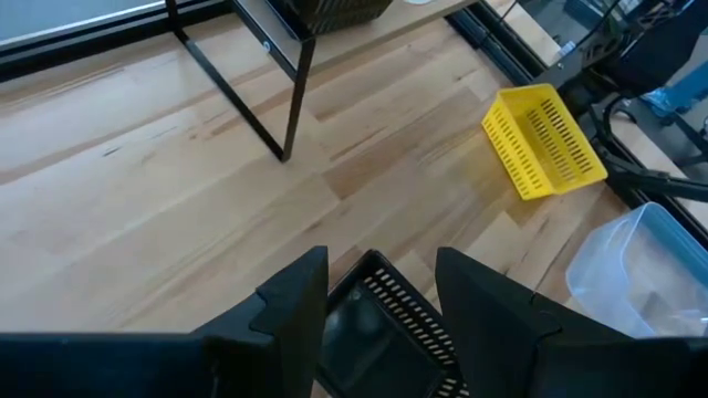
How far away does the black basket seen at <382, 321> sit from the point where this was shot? 35.2 centimeters
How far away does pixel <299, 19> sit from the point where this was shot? 22.7 centimeters
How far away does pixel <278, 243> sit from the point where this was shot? 35.0 centimeters
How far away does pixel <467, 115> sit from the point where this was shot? 50.8 centimeters
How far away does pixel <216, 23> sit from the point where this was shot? 43.0 centimeters
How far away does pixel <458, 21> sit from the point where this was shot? 58.0 centimeters
